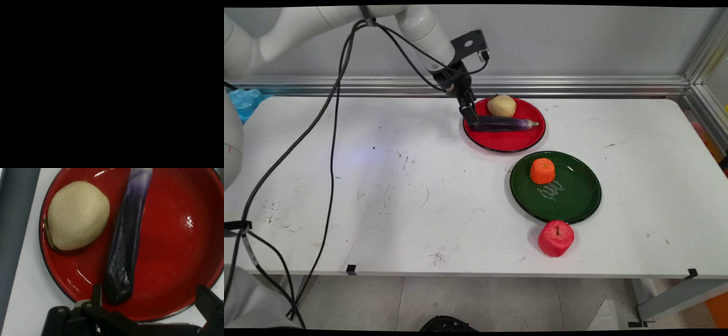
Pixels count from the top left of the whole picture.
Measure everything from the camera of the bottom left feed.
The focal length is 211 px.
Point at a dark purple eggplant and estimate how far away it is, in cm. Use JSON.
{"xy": [126, 248], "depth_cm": 25.8}
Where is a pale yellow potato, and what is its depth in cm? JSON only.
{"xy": [77, 215], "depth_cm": 24.8}
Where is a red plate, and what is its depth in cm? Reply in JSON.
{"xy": [175, 238], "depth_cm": 28.8}
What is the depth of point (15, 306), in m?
0.303
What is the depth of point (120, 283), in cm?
25.2
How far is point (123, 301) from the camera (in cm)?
25.9
